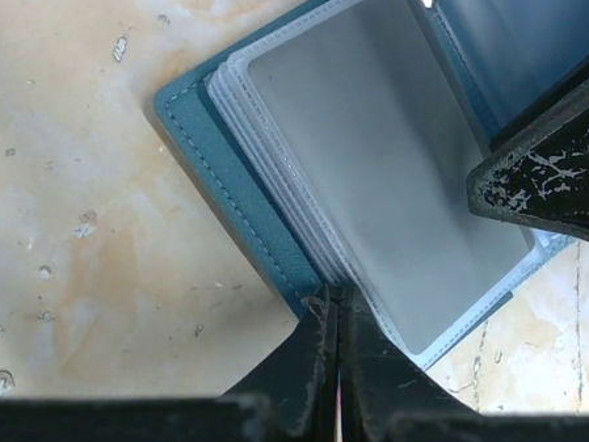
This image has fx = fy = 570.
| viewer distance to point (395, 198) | 149 mm |
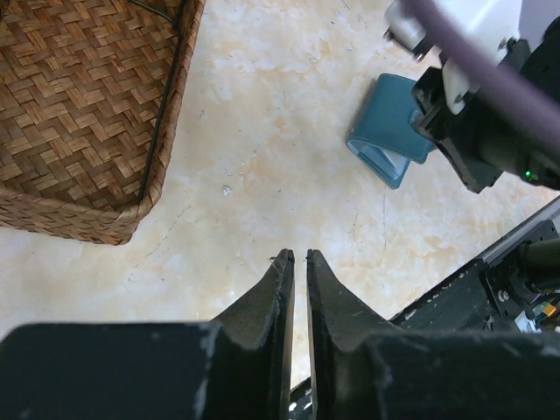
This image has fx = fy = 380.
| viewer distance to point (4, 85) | 245 mm |
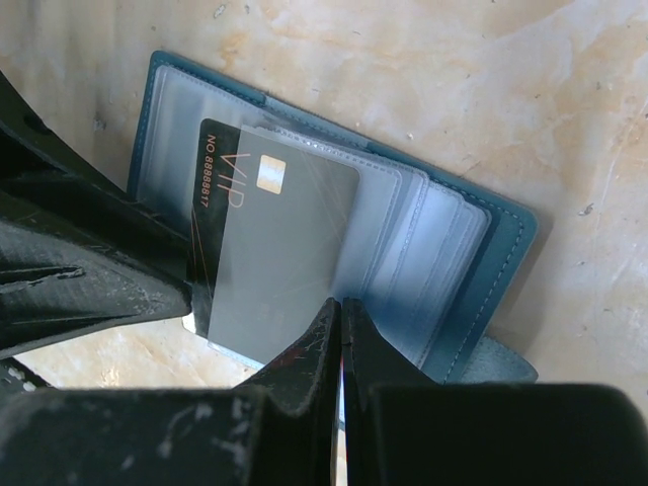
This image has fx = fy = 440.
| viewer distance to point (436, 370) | 140 mm |
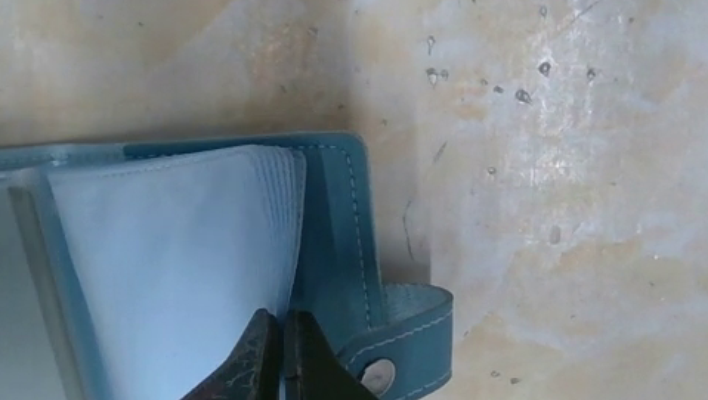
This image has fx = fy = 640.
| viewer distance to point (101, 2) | 148 mm |
